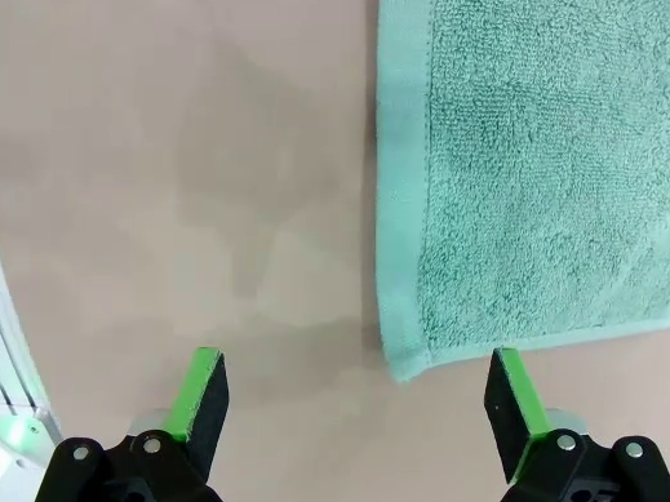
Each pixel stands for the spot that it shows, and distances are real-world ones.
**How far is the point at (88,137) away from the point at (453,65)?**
approximately 122 mm

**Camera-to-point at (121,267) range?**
approximately 157 mm

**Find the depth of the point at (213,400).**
approximately 115 mm

